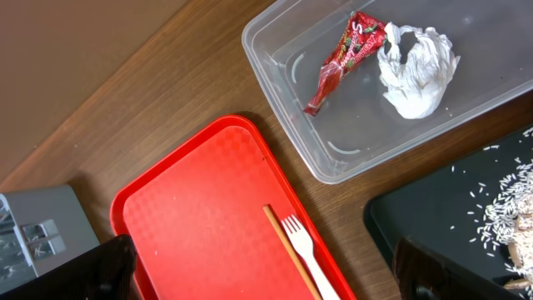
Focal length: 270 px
Question: A stop to keep the red wrapper seen at 346,57 from being dragged toward the gripper should go on which side of the red wrapper seen at 346,57, right or left, in the camera's view?
Answer: left

Question: In a left-to-right scan of the image, is the napkin seen at 418,68 met after or before the midpoint?
Answer: after

